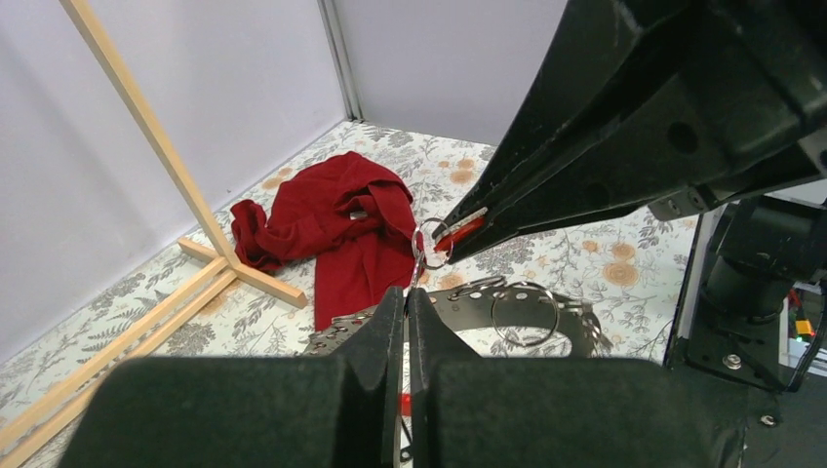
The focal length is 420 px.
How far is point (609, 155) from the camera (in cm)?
10.3
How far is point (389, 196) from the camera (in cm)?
60.7
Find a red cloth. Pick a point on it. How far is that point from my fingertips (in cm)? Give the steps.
Where the fingertips would meet: pixel (409, 291), depth ≈ 14.9 cm
Red cloth: pixel (360, 248), depth ≈ 58.4 cm
Ahead = object depth − fingertip depth = 58.4 − 14.9 = 43.5 cm
Right of the fingertips ≈ -7.5 cm
Down from the fingertips ≈ -0.5 cm
Distance = √(ahead² + right² + down²) = √(43.5² + (-7.5)² + (-0.5)²) = 44.1 cm
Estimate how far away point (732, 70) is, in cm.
7.4
